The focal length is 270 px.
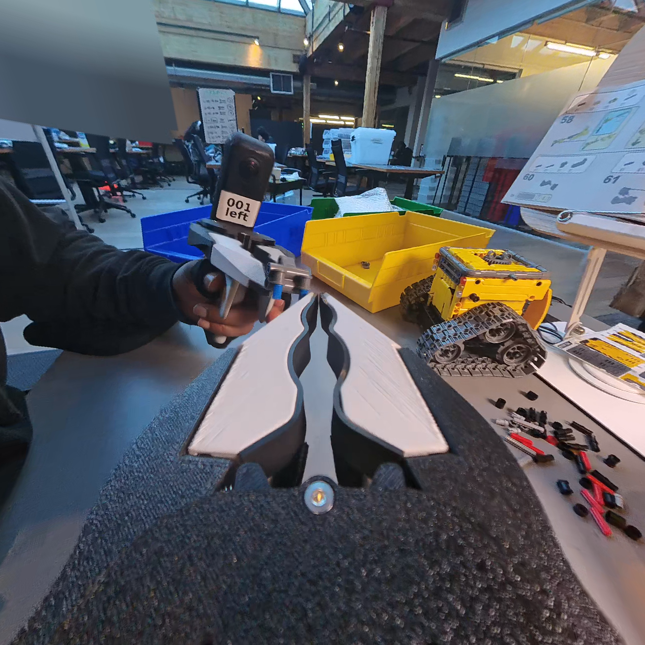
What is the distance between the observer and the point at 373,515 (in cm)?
4.9

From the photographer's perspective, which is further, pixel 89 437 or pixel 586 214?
pixel 586 214

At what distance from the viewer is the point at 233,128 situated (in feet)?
6.36

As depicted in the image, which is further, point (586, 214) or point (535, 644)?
point (586, 214)

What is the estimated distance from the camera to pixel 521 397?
11.31 inches

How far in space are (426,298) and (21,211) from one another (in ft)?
1.60

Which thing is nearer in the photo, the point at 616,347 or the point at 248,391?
the point at 248,391

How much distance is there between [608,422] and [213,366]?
1.197 ft

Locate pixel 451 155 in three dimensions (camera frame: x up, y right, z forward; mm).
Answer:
(3079, 2374, 4985)

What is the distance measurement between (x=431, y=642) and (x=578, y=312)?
454mm

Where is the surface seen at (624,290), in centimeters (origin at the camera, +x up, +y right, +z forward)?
(22.2, 209.0, 187.4)

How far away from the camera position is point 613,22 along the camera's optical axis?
311.9cm

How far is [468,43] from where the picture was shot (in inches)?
164.33

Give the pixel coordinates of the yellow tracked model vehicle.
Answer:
[488, 300]

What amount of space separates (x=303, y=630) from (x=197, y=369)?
0.31 metres

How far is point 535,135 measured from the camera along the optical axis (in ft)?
11.99

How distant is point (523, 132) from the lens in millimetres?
3796

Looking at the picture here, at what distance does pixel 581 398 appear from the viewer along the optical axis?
0.932 feet
